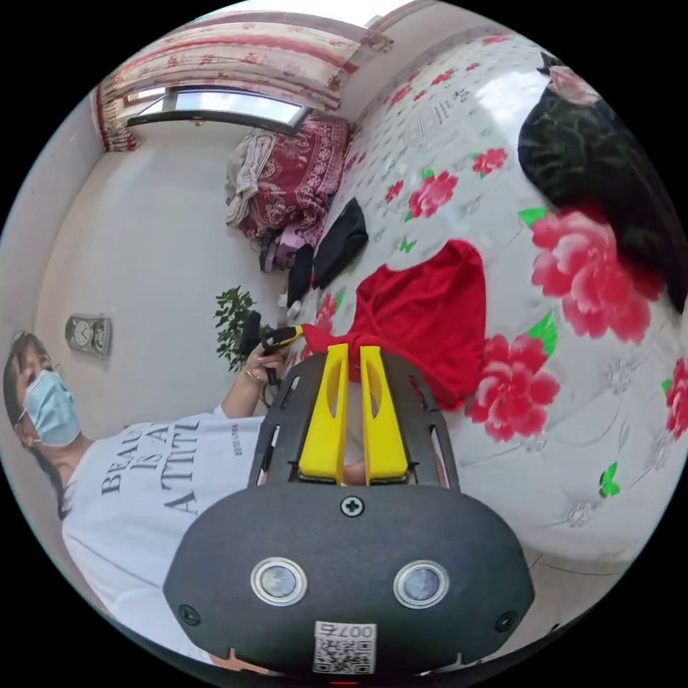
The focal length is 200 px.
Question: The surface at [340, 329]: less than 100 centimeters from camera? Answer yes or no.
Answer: Yes

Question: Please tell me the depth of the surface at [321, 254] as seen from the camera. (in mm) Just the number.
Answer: 786

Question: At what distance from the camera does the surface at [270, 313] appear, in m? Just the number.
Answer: 1.355

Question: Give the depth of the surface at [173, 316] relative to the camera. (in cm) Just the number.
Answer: 96.8

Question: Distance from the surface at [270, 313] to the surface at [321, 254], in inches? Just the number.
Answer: 28.6

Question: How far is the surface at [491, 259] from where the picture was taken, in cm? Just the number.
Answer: 22.1

